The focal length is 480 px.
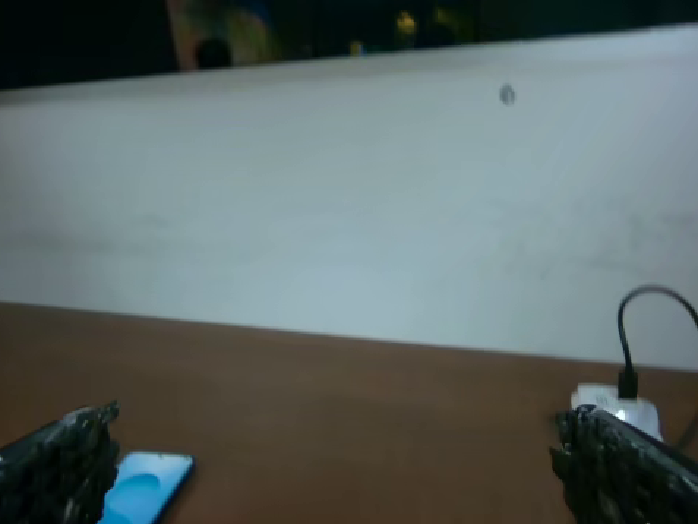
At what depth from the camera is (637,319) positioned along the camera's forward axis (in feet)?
1.916

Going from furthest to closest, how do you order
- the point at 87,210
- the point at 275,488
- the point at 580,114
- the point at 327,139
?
1. the point at 87,210
2. the point at 327,139
3. the point at 580,114
4. the point at 275,488

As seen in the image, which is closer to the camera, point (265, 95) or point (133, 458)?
point (133, 458)

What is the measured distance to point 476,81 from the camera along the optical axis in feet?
1.819

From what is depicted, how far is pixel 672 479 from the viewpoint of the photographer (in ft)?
0.221

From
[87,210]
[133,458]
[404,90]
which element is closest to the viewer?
[133,458]

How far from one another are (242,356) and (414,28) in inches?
19.54

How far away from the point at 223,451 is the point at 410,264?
330 millimetres

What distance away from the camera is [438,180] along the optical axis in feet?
1.975

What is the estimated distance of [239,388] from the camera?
59.0 cm

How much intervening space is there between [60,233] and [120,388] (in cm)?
37.0

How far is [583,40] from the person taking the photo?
0.512m

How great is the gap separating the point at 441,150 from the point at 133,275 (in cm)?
54.9

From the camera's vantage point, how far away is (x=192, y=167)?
70.1cm

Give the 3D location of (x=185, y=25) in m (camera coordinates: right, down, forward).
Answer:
(-0.246, -0.354, 0.701)

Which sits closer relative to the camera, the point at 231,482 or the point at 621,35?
the point at 231,482

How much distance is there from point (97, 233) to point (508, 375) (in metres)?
0.684

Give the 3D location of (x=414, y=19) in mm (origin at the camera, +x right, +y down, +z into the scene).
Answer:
(84, -309, 605)

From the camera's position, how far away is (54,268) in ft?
2.785

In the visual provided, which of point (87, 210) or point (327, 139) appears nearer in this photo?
point (327, 139)

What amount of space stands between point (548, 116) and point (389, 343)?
358 millimetres

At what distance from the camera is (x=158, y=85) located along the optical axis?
678 millimetres

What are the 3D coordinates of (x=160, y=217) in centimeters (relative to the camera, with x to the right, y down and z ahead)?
(-30.0, -7.1, 74.6)
